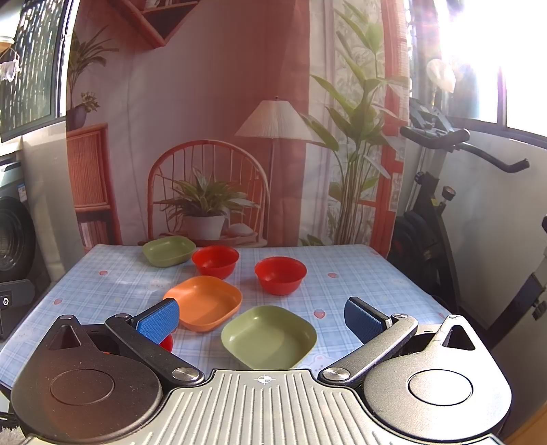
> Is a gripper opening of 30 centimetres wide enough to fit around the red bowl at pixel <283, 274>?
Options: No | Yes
Yes
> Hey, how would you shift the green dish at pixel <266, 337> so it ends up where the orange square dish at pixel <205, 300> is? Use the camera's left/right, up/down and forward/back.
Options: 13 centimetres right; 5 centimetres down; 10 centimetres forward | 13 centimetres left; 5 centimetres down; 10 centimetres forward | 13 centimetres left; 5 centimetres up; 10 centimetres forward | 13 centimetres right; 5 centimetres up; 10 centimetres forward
13 centimetres left; 5 centimetres up; 10 centimetres forward
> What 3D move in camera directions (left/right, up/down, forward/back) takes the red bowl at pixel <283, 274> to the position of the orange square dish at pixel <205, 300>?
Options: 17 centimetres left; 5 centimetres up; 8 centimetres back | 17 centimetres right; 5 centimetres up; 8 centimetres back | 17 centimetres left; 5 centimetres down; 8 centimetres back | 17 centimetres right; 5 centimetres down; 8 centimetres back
17 centimetres left; 5 centimetres down; 8 centimetres back
